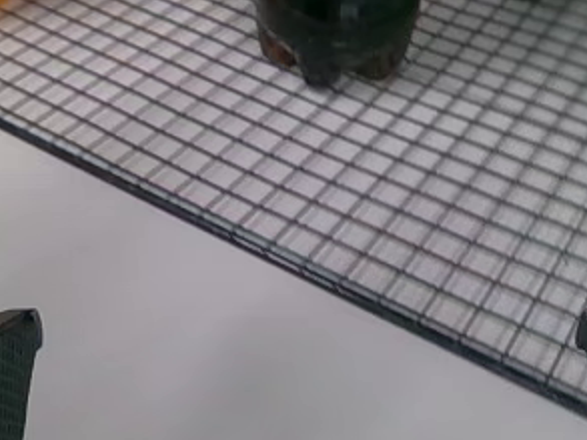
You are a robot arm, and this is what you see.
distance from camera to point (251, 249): 244 mm
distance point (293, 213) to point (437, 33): 135 mm
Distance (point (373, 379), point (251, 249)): 58 mm
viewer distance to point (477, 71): 332 mm
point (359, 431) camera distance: 198 mm
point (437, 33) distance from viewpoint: 351 mm
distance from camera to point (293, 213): 260 mm
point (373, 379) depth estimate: 212 mm
